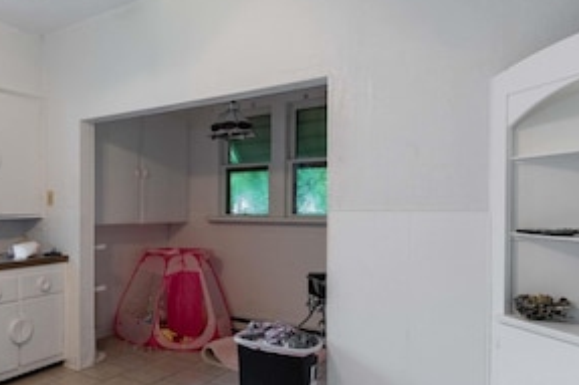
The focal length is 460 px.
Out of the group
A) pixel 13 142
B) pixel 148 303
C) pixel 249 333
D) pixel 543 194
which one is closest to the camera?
pixel 543 194

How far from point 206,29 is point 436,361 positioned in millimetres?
2215

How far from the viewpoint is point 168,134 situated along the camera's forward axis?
15.7 feet

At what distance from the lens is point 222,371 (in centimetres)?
362

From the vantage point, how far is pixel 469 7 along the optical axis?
7.74 ft

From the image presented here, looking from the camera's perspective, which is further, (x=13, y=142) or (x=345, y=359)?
(x=13, y=142)

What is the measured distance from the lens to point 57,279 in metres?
3.29

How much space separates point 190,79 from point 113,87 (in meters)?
0.72

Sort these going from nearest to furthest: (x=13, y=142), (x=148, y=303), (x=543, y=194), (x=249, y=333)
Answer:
(x=543, y=194) → (x=249, y=333) → (x=13, y=142) → (x=148, y=303)

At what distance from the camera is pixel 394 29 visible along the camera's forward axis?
2.47 m

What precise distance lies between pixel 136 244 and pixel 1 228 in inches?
59.4

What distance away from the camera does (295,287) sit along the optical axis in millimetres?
4707

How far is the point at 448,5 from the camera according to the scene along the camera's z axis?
7.83 ft

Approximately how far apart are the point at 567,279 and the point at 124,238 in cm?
359

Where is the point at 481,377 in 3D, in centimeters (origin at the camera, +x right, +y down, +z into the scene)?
(76, 82, 229)

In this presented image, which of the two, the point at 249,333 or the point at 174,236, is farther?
the point at 174,236

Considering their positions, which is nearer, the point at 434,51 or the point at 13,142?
the point at 434,51

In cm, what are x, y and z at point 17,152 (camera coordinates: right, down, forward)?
(-221, -33, 324)

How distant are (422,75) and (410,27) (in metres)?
0.24

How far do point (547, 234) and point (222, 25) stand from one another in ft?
6.40

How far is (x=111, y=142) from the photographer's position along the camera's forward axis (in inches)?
158

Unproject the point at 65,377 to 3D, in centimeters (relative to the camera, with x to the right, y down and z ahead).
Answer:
(-172, 142, 311)

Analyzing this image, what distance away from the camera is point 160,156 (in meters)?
4.67
